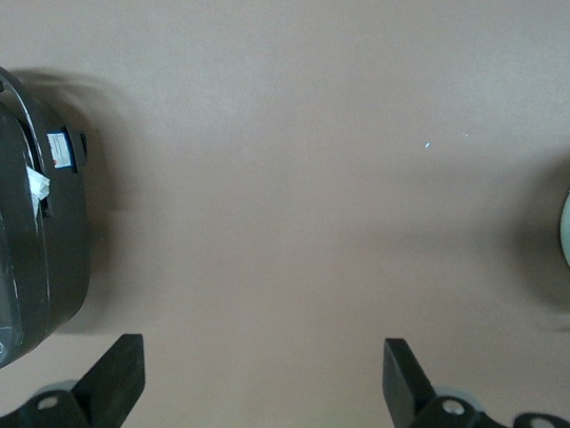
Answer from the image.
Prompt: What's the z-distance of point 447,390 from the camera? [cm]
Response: about 65.5 cm

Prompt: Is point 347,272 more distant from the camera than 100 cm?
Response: no

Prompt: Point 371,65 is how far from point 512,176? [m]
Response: about 0.257 m

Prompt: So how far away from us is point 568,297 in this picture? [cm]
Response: about 60.8 cm

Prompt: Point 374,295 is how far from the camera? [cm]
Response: about 63.1 cm

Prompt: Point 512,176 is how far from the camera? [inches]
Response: about 22.8 in

